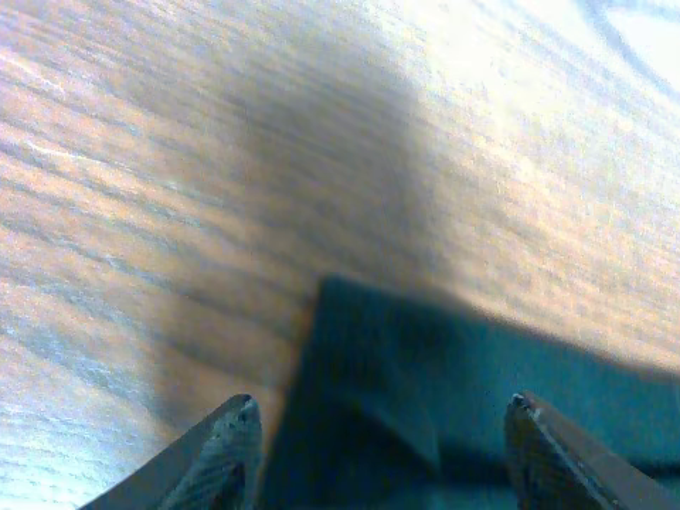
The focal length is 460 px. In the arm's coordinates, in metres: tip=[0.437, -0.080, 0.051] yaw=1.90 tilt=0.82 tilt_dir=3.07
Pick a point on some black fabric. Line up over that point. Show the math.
Black fabric: pixel (414, 373)
Spot straight below the gripper: (310, 407)
Gap right in the picture ~ 0.037 m
Gap up in the picture ~ 0.012 m
Picture right, in the arm's axes = (cos(yaw), sin(yaw)) = (cos(1.90), sin(1.90)) = (-0.323, 0.946)
Picture up, in the arm's axes = (-sin(yaw), cos(yaw)) = (-0.946, -0.323)
Move = gap right * picture right + gap up * picture up = 0.037 * (-0.323, 0.946) + 0.012 * (-0.946, -0.323) = (-0.023, 0.031) m
Goal = tip + move = (0.437, -0.080) + (-0.023, 0.031) = (0.414, -0.049) m
Distance to move = sqrt((-0.023)**2 + 0.031**2) = 0.039 m
Lined up to begin with (within 0.02 m)? 0.039 >= 0.02, so no
